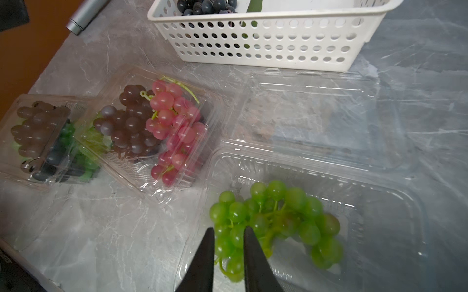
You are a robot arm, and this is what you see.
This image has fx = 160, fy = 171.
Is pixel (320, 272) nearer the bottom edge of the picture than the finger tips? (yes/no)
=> Yes.
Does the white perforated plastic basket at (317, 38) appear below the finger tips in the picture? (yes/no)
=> No.
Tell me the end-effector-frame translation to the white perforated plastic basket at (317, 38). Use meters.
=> 0.096 meters to the right / 0.103 meters up / 0.148 meters forward.
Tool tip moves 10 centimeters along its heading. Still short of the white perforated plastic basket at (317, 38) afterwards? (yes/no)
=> Yes.
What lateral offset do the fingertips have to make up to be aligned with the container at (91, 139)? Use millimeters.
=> 183 millimeters to the left.
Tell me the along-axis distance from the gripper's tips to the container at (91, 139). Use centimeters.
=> 13.2 centimeters.
